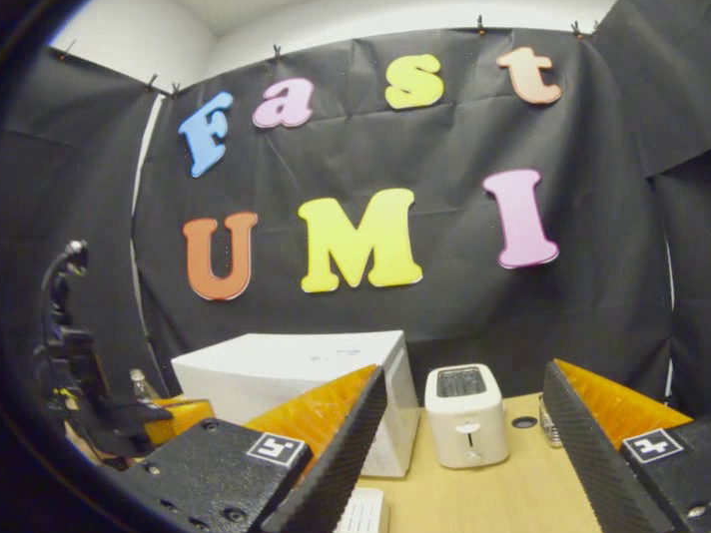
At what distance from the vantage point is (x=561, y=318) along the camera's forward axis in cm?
73.0

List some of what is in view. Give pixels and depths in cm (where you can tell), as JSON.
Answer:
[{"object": "toaster", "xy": [462, 416], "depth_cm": 43.7}, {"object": "microwave", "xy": [278, 376], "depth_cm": 45.6}, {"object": "table", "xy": [499, 515]}]

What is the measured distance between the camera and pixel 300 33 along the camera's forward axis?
1096mm

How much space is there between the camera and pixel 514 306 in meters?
0.772

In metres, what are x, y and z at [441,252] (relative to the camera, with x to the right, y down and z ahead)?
(0.234, -0.044, 0.852)

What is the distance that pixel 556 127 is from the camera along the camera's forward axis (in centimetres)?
73.0

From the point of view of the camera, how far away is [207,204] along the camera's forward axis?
1.065 m

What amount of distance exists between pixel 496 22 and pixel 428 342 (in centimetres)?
137.4

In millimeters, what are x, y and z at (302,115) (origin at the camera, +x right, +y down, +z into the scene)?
(-220, -576, 1001)

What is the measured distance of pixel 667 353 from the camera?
59.7 cm

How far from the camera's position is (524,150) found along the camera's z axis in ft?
2.566

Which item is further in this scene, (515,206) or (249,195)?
(249,195)

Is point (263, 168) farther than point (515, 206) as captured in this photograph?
Yes

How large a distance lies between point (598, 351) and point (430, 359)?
486 mm

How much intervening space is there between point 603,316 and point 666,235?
342 mm

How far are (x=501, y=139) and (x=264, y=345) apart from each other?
89.5cm

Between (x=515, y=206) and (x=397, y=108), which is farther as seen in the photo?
(x=397, y=108)

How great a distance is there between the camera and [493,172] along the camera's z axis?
0.819 meters
